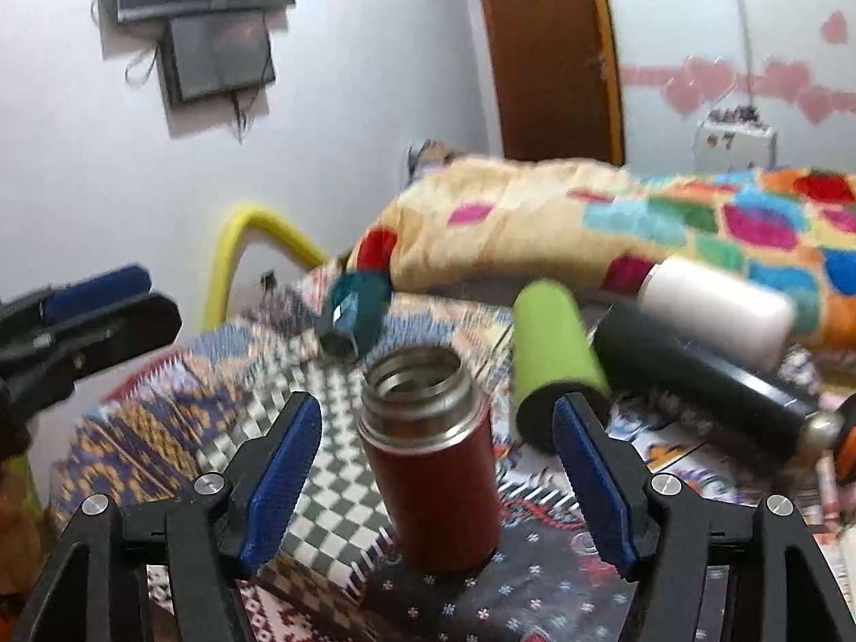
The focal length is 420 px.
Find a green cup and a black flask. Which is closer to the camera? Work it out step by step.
Green cup: at (556, 350), depth ≈ 28.1 cm
Black flask: at (706, 384), depth ≈ 23.1 cm
Depths: 23.1 < 28.1
Closer: black flask
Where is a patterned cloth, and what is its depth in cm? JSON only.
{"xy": [325, 486], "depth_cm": 27.2}
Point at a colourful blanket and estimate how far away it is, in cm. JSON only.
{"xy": [719, 241], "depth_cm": 58.7}
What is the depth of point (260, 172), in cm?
137.0
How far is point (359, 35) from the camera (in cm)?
165.6
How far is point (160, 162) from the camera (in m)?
1.04
